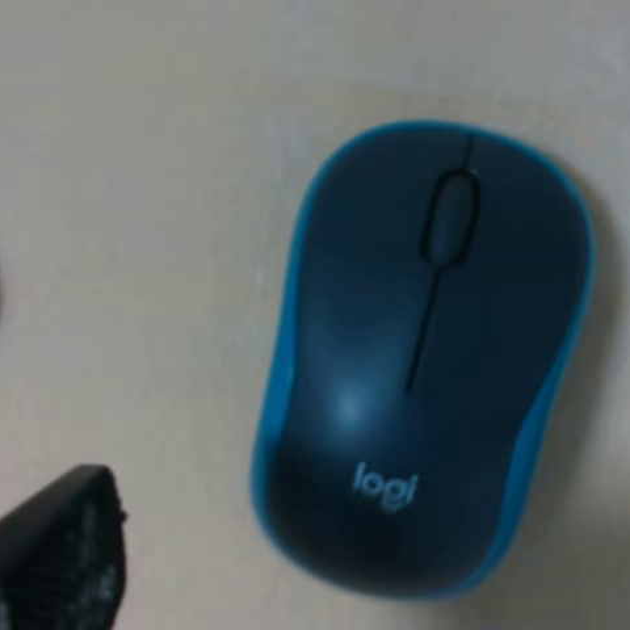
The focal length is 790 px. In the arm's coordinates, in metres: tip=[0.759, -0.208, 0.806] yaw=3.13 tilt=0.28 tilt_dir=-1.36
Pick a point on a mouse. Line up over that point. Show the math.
Mouse: pixel (423, 361)
Where the gripper would land: (427, 466)
Gap right in the picture ~ -0.001 m
Gap up in the picture ~ 0.020 m
Picture right, in the arm's axes = (cos(yaw), sin(yaw)) = (cos(3.13), sin(3.13)) = (-1.000, 0.012)
Picture up, in the arm's axes = (-sin(yaw), cos(yaw)) = (-0.012, -1.000)
Move = gap right * picture right + gap up * picture up = -0.001 * (-1.000, 0.012) + 0.020 * (-0.012, -1.000) = (0.001, -0.020) m
New position = tip + move = (0.759, -0.208) + (0.001, -0.020) = (0.760, -0.228) m
Distance to move = sqrt(0.001**2 + (-0.020)**2) = 0.02002 m
Lined up already (within 0.02 m)? 0.02002 >= 0.02, so no
